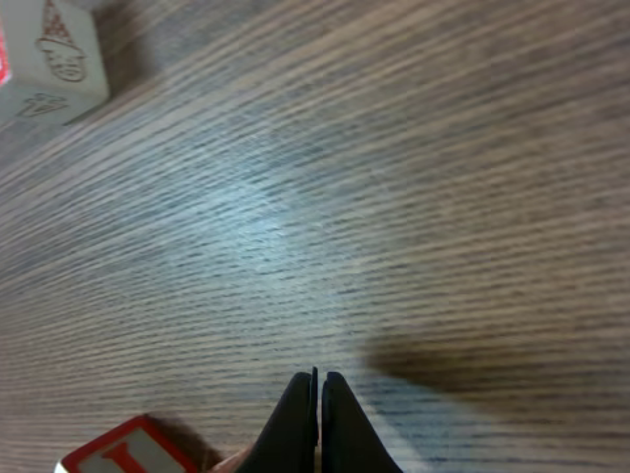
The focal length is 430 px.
Tell me the distance from the viewpoint to the surface at (629, 276). (Unit: cm) Just the number.
7.9
Which is nearest the camera out of the surface at (601, 368) and the surface at (163, 398)?
surface at (601, 368)
The surface at (428, 377) — depth (cm)? Just the number.
9.9
Which of the surface at (152, 202) or the surface at (502, 329) is the shorter distance from the camera?
surface at (502, 329)
If I'm looking through this camera, how far away is the surface at (358, 197) (cm)? Just the number.
10.2
